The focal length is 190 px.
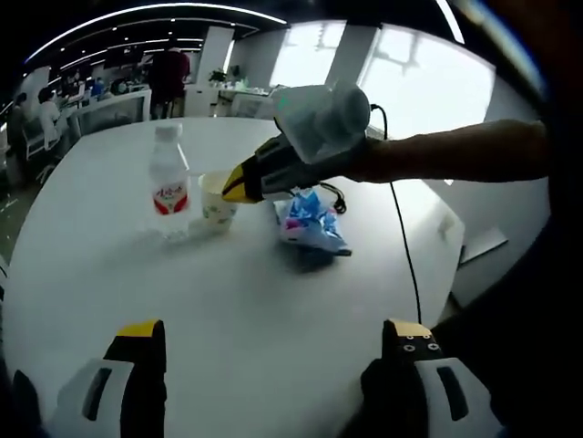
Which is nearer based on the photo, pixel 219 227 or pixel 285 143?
pixel 285 143

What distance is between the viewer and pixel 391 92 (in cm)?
171.1

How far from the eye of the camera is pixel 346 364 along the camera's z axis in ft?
0.681

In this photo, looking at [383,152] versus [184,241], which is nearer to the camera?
[383,152]

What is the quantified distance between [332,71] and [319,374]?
368.1 centimetres

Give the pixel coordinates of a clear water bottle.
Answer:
(169, 185)

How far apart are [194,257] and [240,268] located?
0.073 meters

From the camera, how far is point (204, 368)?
0.171 meters

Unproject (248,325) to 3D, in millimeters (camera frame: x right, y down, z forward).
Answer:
(-45, 119, 223)

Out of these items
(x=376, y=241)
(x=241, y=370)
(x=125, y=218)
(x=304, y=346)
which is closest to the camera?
(x=241, y=370)

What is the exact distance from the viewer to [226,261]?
0.920 feet

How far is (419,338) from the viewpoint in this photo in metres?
0.072

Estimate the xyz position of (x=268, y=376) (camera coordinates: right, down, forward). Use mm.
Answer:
(-18, 172, 183)

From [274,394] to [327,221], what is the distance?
10.74 inches

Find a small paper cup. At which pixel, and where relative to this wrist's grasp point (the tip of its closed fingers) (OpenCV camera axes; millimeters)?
(217,201), offset (-97, -95, 151)

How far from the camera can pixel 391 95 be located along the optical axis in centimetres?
173.2

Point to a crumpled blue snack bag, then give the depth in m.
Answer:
[311, 224], 0.307 m

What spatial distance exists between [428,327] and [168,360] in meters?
0.433

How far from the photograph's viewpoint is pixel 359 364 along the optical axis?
0.209 meters

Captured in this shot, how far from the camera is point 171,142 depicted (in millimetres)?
178
